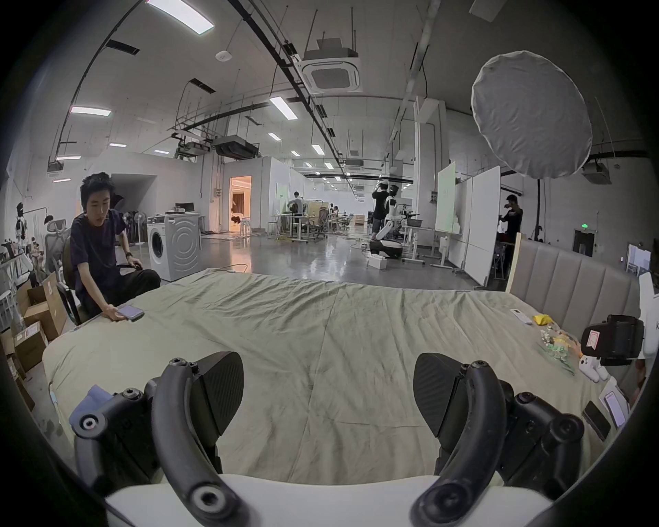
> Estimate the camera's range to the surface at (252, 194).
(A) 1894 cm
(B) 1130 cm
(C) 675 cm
C
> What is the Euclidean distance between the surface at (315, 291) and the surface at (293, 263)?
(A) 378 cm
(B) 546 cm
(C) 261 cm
C
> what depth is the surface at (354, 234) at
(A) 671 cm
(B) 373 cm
A
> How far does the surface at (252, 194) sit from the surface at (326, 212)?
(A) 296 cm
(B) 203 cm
A
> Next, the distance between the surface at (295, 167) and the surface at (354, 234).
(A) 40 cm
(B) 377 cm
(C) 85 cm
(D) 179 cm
B
